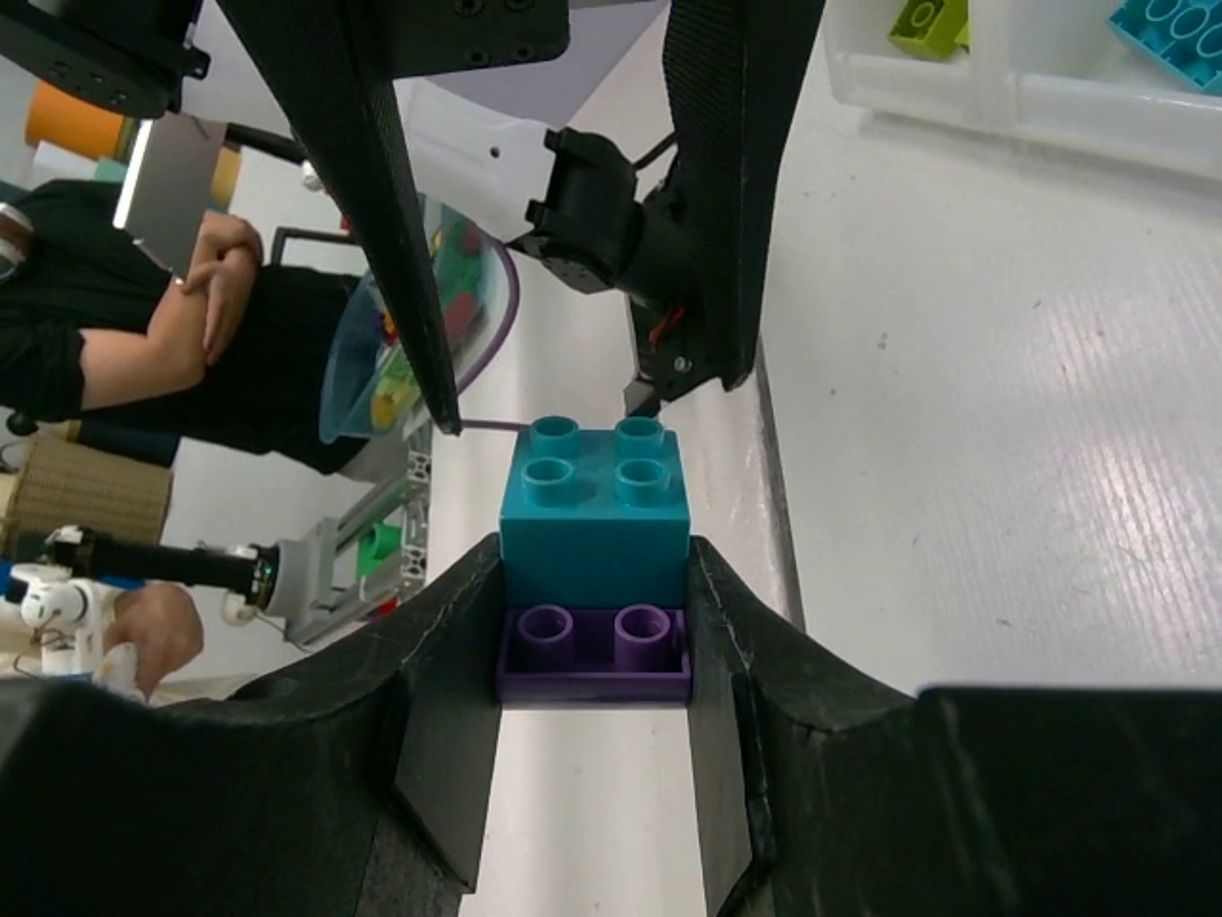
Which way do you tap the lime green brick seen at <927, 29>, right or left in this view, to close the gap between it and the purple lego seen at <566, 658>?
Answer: left
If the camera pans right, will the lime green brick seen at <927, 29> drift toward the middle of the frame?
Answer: yes
